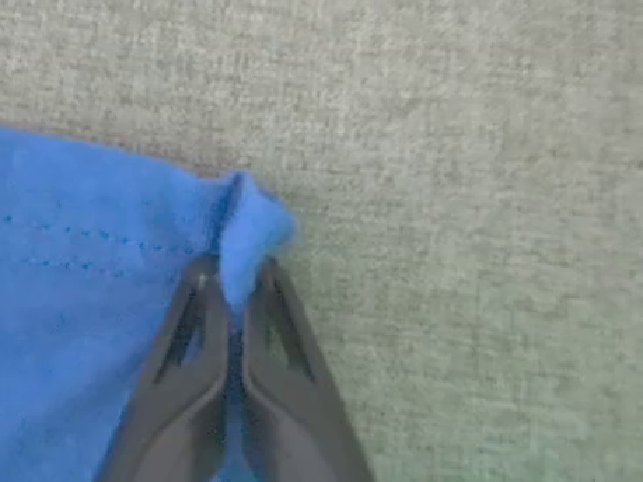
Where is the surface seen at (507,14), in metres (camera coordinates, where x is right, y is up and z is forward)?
(0.030, 0.037, 0.114)

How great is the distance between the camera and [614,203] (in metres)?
0.111

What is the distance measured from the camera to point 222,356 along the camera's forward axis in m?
0.083

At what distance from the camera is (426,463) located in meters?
0.105

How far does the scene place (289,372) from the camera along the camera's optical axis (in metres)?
0.081

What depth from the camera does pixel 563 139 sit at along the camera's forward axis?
0.364 feet

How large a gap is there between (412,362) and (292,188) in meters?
0.031

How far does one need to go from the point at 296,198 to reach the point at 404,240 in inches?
0.68

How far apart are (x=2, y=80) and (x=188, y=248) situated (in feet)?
0.135

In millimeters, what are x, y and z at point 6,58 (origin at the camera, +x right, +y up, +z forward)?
(-51, 29, 104)

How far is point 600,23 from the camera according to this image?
0.115 m

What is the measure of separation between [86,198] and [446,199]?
0.054 m

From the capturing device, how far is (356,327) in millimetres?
104

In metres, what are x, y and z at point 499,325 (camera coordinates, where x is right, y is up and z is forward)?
(0.026, -0.012, 0.108)

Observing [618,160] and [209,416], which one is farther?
[618,160]

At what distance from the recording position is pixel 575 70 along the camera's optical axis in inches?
4.45

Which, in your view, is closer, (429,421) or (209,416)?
(209,416)

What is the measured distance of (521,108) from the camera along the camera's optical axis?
0.111 m

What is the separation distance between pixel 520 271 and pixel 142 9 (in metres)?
0.072

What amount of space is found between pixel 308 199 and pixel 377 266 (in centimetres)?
1.4
